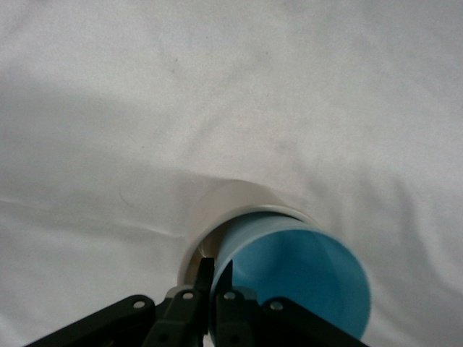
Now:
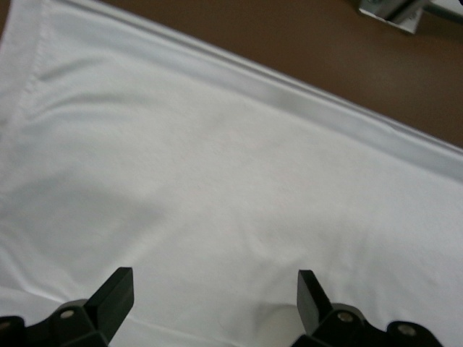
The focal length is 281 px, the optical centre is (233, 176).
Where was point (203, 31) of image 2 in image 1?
out of view
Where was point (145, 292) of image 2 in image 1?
out of view
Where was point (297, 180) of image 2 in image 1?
out of view
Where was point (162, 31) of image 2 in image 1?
out of view
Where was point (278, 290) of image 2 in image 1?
[215, 147]
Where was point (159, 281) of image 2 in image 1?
[15, 134]
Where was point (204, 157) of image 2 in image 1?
out of view
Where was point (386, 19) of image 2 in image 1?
out of view
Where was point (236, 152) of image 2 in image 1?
out of view
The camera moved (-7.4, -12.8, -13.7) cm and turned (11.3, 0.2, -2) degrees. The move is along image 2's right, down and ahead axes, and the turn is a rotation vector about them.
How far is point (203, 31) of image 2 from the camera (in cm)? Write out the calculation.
Match in image 1: out of view, so can't triangulate
Estimated depth ≈ 35.3 cm
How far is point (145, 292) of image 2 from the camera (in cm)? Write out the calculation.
Match in image 1: out of view, so can't triangulate
Estimated depth ≈ 35.0 cm
